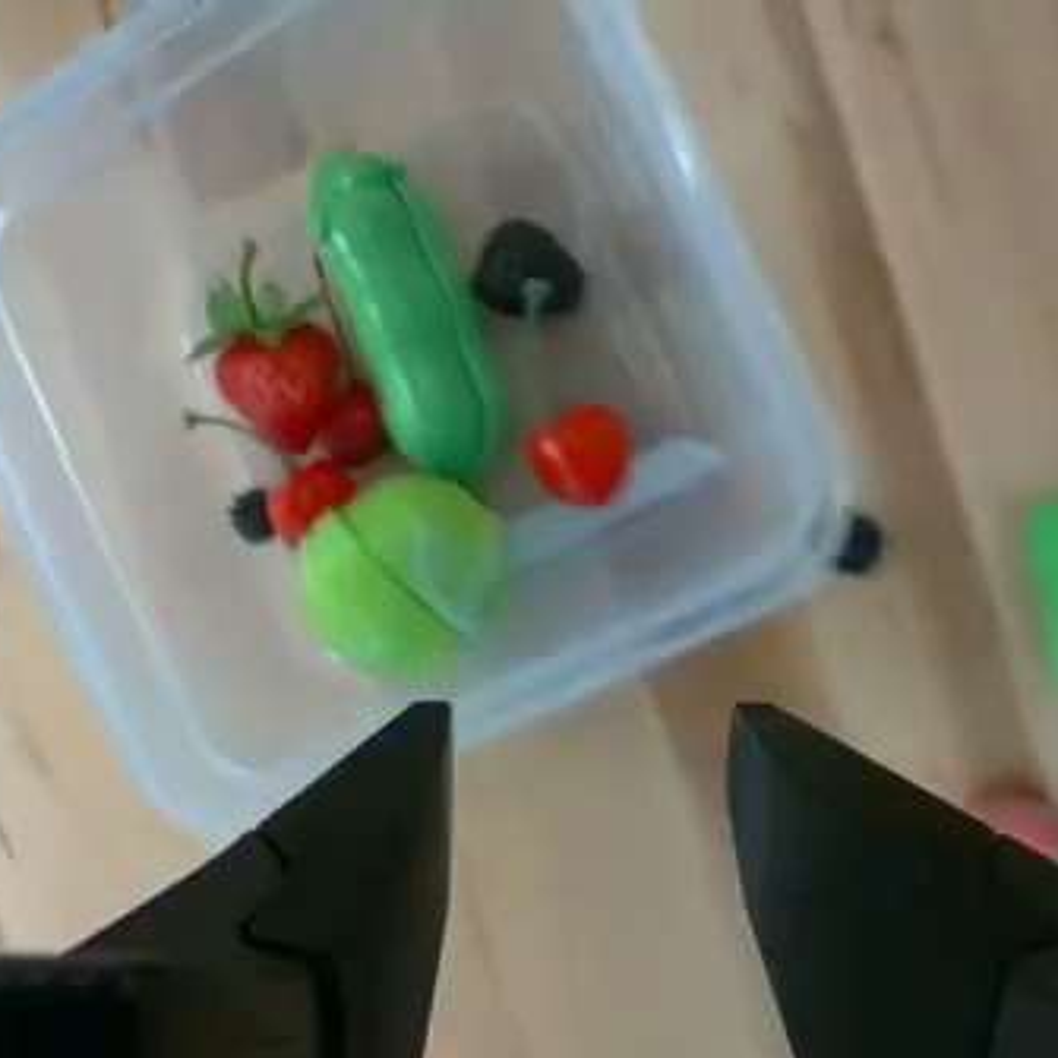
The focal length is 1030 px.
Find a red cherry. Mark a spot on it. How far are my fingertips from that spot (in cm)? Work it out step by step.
Where the fingertips would meet: at (611, 756), depth ≈ 11.0 cm
Red cherry: at (314, 491), depth ≈ 25.8 cm
Forward = object depth - fingertip depth = 25.8 - 11.0 = 14.8 cm
Right of the fingertips ≈ -6.1 cm
Down from the fingertips ≈ -4.1 cm
Straight-line distance = √(forward² + right² + down²) = √(14.8² + (-6.1)² + (-4.1)²) = 16.5 cm
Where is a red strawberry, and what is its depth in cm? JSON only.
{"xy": [352, 437], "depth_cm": 26.3}
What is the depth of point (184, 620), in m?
0.294
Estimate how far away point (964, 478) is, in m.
0.245
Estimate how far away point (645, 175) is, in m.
0.253
